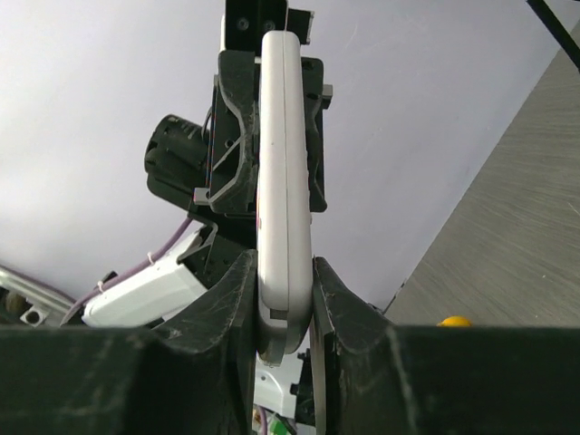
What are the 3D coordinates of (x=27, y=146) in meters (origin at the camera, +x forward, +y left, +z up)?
(0.728, 0.487, 0.132)

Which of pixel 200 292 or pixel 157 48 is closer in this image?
pixel 200 292

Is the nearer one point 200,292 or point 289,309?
point 289,309

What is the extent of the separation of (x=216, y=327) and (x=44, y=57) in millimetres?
808

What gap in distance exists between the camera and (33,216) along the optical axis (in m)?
0.75

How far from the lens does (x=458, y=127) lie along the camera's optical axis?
71.3 centimetres

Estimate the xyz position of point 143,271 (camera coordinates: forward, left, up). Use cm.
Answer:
(41.8, 15.6, -5.8)

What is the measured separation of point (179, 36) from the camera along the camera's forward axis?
2.254 ft

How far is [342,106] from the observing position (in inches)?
28.04

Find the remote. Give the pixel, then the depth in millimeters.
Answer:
(283, 182), 130 millimeters

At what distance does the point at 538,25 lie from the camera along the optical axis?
673mm

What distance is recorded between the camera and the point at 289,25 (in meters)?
0.27

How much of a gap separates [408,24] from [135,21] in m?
0.48

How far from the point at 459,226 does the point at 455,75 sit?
0.28 m

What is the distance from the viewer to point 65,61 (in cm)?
69.7

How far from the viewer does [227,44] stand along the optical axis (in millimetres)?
271

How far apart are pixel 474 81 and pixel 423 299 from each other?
0.40 m

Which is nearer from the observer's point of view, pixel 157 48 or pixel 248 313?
pixel 248 313
